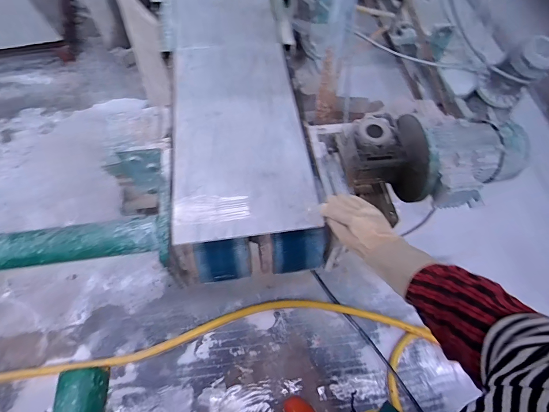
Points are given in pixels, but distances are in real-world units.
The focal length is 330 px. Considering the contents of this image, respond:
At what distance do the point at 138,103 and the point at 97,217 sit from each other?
0.680 m

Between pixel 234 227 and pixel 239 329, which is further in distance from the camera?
pixel 239 329

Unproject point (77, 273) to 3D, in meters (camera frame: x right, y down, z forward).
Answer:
(-0.824, 0.283, 1.404)

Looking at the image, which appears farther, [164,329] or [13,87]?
[13,87]

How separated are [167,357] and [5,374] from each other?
564 mm

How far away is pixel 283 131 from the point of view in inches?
31.43

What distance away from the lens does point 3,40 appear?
5.783ft

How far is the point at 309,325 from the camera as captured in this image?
1324 mm

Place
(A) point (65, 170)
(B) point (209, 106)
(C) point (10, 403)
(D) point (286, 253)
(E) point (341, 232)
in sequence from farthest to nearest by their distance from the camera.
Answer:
(A) point (65, 170) → (C) point (10, 403) → (B) point (209, 106) → (D) point (286, 253) → (E) point (341, 232)

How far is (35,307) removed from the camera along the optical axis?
1.329 meters

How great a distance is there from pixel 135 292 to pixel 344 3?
1.253 metres

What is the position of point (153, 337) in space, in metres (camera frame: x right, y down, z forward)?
(-0.465, 0.506, 1.275)

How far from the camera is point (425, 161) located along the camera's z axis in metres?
0.646

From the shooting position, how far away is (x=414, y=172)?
0.684m

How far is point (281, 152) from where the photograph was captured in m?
0.772

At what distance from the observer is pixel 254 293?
4.536ft

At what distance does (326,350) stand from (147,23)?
4.529ft

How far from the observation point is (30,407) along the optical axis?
1.157 m

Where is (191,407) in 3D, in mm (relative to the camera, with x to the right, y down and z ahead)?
(-293, 708, 1165)

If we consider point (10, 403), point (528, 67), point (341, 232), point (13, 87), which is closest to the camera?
point (341, 232)

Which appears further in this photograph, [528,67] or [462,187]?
[528,67]

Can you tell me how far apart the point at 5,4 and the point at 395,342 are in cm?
239.2

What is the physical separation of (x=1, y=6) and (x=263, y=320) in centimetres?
196.2
